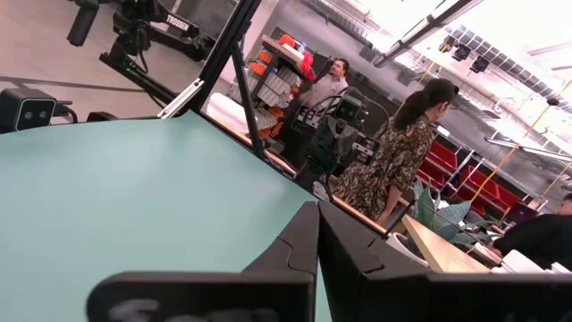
Pixel [12, 119] sits 0.33 metres from the camera.
Pixel [284, 105] has a depth from the camera of 2.92 metres.
Measured point to point, pixel [256, 93] and pixel [12, 119] are 2.42 metres apart.
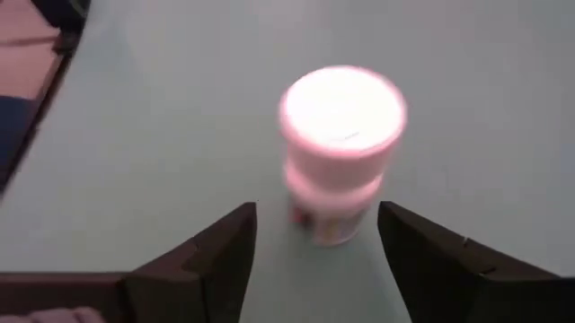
Pixel [8, 55] sits 0.20 metres from the camera.
Pixel [393, 33] has a depth from the camera of 0.21 metres.
Measured point to point, pixel [8, 55] and pixel [393, 33] are 0.28 metres apart.
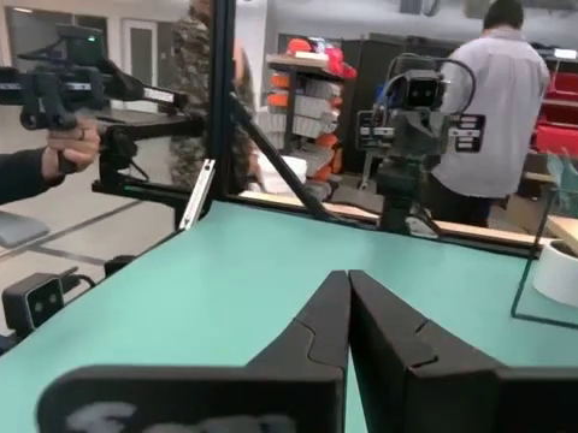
Pixel [513, 343] sits 0.44 metres from the camera.
Pixel [29, 409] has a depth from the camera of 0.31 metres.
Measured point to point, pixel [29, 409] and pixel [513, 343] are 0.48 metres apart.
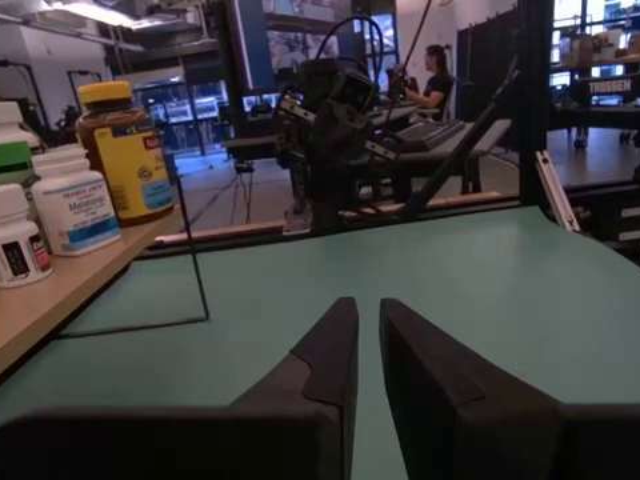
Pixel [168, 74] sits 4.83 metres from the camera.
Pixel [147, 208] has a depth from the camera of 0.43 metres.
Measured point to point, pixel [147, 208] and pixel [168, 74] are 4.99 metres apart.
